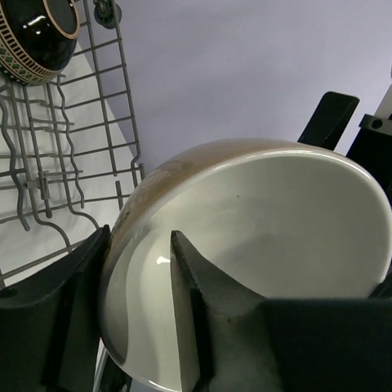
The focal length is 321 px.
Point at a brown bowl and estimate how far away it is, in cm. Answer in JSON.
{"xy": [261, 213], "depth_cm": 16.2}
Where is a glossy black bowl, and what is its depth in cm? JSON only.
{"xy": [28, 38], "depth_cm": 27.6}
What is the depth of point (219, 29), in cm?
43.7
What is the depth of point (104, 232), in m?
0.139
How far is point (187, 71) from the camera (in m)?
0.488
